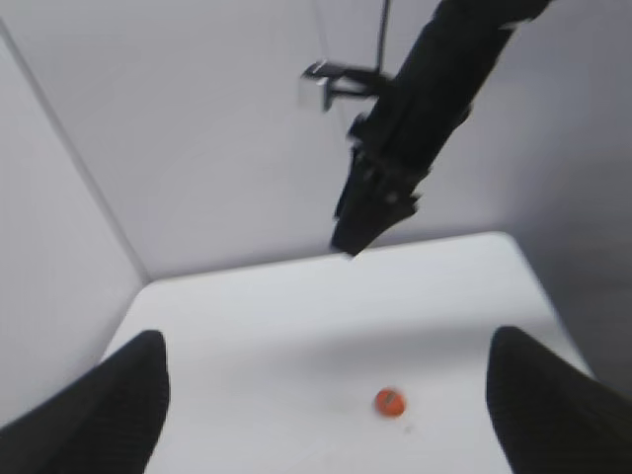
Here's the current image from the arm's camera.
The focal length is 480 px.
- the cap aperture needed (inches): 1.3
